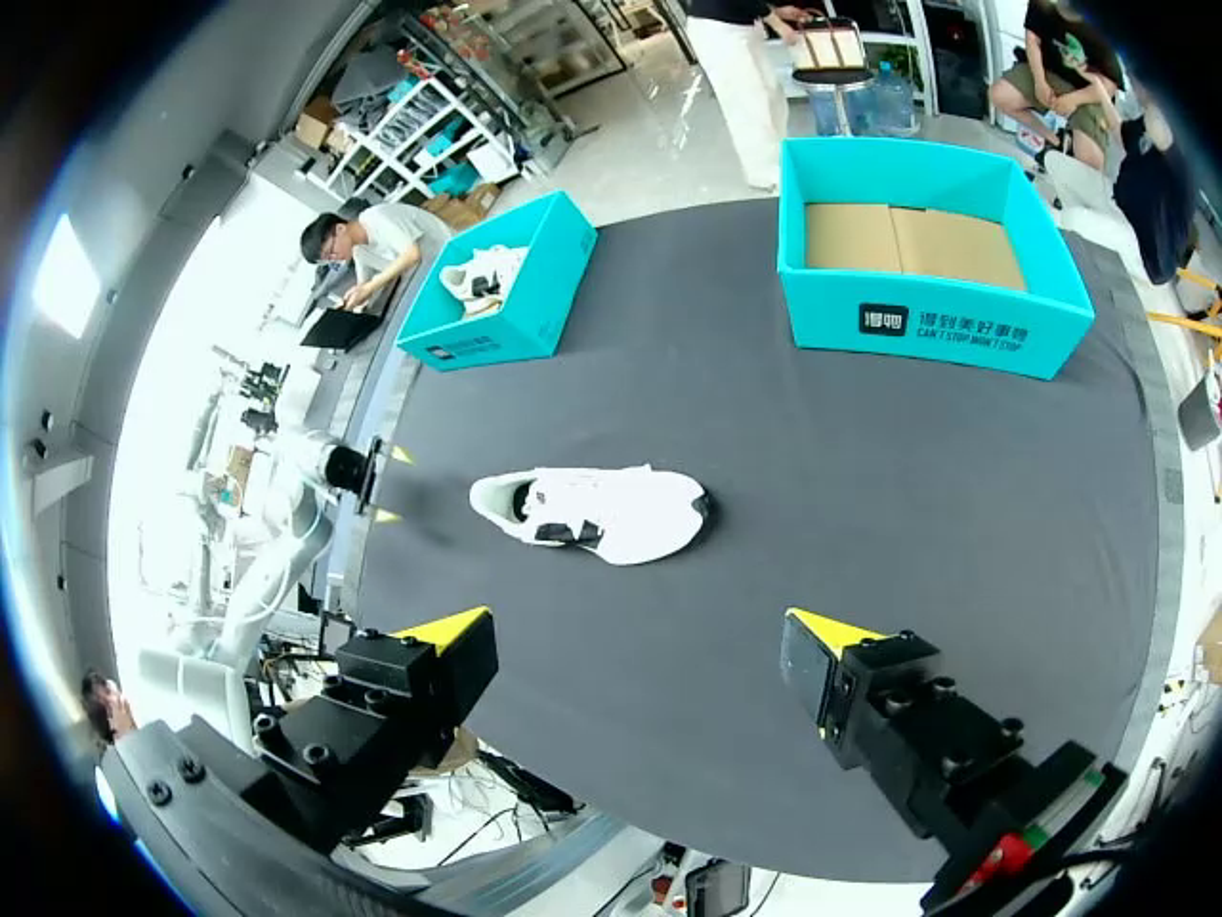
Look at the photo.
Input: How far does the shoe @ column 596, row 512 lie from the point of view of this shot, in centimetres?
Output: 48 cm
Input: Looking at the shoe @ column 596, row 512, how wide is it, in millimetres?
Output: 105 mm
